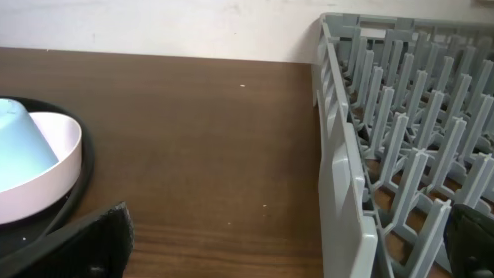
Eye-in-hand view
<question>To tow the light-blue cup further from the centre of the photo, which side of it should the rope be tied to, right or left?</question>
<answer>left</answer>
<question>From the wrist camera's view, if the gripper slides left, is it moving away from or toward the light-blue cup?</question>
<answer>toward</answer>
